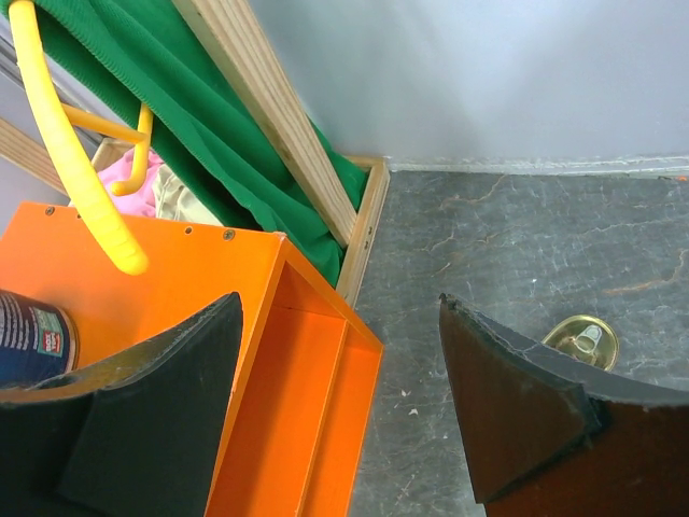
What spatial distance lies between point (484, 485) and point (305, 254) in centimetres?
33.7

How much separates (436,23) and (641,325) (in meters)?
0.411

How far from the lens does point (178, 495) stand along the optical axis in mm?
93

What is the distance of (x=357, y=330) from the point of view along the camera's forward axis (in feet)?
1.415

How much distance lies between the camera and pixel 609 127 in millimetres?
507

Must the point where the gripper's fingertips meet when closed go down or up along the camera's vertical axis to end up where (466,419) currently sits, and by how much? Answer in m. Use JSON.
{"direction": "down", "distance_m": 0.028}

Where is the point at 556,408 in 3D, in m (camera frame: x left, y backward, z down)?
(-0.036, -0.070, 0.025)

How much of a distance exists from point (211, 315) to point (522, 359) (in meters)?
0.083

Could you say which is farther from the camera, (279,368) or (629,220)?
(629,220)

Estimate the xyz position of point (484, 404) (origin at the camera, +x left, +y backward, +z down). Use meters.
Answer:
(-0.035, -0.104, 0.036)

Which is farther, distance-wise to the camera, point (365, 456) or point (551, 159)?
point (551, 159)

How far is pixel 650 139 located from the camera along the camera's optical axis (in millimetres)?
514

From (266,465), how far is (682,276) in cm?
51.4

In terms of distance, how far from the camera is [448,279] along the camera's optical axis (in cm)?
57.2

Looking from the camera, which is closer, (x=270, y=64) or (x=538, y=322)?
(x=270, y=64)

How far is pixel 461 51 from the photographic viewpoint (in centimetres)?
44.2

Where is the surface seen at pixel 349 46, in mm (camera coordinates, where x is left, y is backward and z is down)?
(-6, -462, -235)

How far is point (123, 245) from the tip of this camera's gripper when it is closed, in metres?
0.095

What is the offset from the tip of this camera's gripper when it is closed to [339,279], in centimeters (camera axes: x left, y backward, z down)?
(0.4, -40.9, 0.9)

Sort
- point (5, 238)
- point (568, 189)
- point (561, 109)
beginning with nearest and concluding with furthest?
1. point (5, 238)
2. point (561, 109)
3. point (568, 189)

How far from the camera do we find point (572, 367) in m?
0.084

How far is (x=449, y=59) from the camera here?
1.489 ft

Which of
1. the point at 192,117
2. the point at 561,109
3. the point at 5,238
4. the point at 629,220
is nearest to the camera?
the point at 192,117

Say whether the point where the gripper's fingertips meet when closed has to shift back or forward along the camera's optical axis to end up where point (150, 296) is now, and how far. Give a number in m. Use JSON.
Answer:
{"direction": "forward", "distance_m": 0.113}

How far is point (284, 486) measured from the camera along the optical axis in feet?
1.146

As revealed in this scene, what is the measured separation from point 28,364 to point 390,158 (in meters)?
0.520

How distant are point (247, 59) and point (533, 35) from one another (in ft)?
0.952
